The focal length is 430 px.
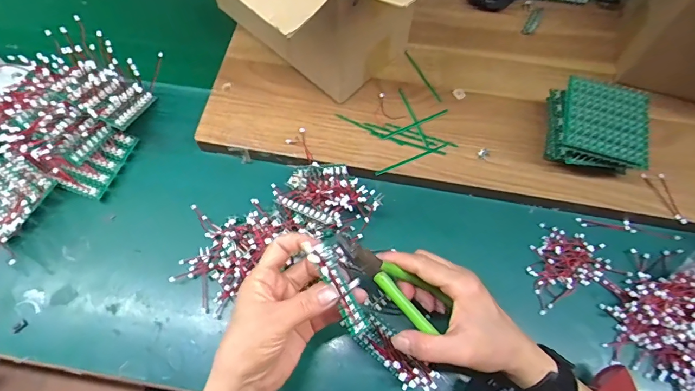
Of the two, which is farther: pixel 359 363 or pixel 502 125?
pixel 502 125

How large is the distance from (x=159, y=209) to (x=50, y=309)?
0.149m

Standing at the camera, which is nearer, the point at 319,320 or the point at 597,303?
the point at 319,320

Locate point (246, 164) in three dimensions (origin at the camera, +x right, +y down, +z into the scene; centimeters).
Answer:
(-12.0, -3.7, 50.6)

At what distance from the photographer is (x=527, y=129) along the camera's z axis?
0.492m

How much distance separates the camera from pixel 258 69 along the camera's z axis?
0.537m

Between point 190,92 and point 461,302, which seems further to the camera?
point 190,92

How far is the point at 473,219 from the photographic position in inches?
18.61

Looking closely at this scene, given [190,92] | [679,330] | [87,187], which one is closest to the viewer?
[679,330]

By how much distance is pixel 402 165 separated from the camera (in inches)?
18.57

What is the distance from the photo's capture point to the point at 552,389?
0.341m

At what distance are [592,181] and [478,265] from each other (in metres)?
0.152

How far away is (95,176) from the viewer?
0.490m

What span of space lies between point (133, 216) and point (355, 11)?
0.334 meters

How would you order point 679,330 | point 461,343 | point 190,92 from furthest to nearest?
point 190,92, point 679,330, point 461,343

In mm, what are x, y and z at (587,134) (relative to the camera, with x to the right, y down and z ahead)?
(234, -60, 414)

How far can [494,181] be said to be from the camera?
46.3cm

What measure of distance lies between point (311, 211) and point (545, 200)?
0.832ft

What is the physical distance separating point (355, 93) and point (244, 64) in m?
0.149

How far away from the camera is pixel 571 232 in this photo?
0.464m

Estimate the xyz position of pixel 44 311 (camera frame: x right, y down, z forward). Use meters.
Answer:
(-0.321, 0.123, 0.450)

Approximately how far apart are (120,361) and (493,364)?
1.180ft

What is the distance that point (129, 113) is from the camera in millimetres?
494
